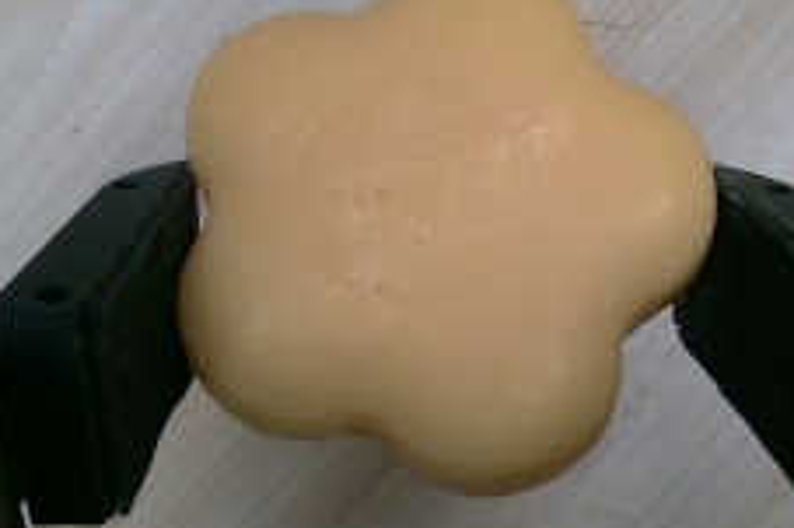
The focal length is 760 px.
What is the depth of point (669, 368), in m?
0.146
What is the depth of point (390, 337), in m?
0.075
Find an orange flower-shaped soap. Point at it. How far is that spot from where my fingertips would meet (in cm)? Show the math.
Where the fingertips would meet: pixel (463, 230), depth ~ 11.2 cm
Orange flower-shaped soap: pixel (459, 190), depth ~ 7.9 cm
Forward = object depth - fingertip depth = 7.9 - 11.2 = -3.3 cm
Right of the fingertips ~ -0.3 cm
Down from the fingertips ~ -0.5 cm
Distance = sqrt(forward**2 + right**2 + down**2) = sqrt((-3.3)**2 + (-0.3)**2 + (-0.5)**2) = 3.4 cm
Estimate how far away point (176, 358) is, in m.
0.087
